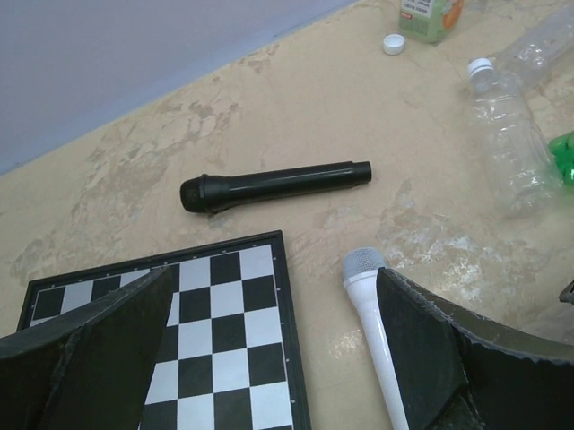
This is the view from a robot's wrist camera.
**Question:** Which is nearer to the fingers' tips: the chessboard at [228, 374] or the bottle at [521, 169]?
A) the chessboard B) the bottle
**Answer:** A)

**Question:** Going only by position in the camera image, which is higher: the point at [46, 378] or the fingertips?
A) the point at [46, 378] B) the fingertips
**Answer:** B)

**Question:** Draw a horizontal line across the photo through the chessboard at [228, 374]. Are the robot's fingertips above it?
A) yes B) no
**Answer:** A)

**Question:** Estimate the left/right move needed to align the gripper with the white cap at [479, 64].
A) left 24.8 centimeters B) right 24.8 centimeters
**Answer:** B)

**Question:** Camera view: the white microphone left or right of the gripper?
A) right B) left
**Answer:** A)

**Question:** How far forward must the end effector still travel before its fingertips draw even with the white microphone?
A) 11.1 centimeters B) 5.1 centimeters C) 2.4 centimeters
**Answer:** A)

